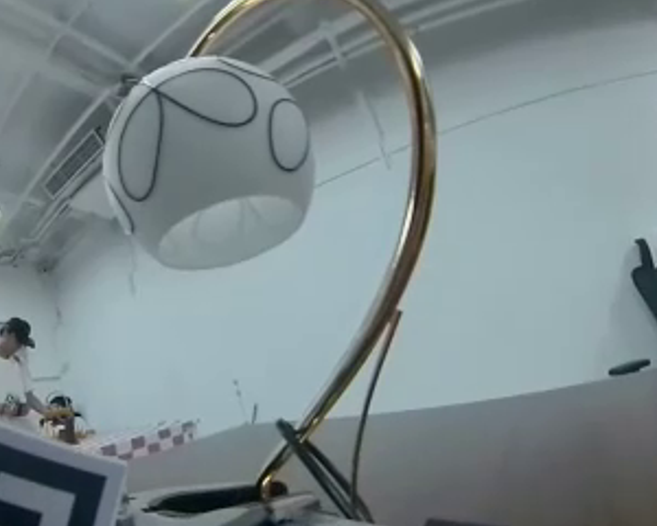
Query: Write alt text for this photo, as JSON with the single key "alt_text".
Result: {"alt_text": "Low-angle view of a lamp with a curved gold stem and a white shade marked with dark loops, in a white-walled room with people in the background at left."}
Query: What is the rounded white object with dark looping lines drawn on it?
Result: A lamp shade
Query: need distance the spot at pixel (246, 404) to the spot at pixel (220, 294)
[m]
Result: 0.83
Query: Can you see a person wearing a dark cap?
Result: Yes, on the left
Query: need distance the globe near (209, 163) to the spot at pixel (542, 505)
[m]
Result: 0.31
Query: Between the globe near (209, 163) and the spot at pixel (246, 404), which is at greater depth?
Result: spot at pixel (246, 404)
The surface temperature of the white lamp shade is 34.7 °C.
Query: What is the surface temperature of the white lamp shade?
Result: 34.7 °C
